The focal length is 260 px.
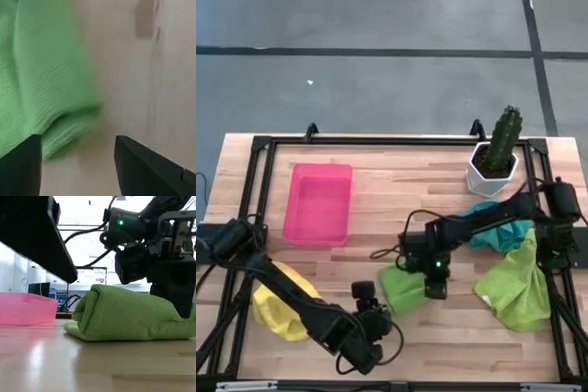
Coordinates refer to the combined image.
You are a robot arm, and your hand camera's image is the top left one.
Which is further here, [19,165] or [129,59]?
[129,59]

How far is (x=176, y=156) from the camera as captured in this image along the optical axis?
16.1 centimetres

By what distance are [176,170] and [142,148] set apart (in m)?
0.02

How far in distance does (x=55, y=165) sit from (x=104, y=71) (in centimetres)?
7.3

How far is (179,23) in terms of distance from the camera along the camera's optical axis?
18.7 cm

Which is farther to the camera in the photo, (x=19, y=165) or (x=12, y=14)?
(x=12, y=14)

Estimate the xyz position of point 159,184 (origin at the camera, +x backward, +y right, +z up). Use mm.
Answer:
(-73, 16, -23)

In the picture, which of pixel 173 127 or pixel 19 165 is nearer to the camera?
pixel 19 165

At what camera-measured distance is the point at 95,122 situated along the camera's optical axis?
0.18m

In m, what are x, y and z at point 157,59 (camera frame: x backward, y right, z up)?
(-0.182, 0.038, 0.025)

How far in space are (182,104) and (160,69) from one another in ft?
0.09

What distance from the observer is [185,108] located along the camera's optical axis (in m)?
0.17

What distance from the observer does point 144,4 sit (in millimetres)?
196

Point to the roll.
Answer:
(1, 76)

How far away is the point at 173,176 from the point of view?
0.242 ft

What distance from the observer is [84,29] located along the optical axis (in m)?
0.20

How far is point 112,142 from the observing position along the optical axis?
0.17 metres

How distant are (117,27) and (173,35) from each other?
0.04 metres
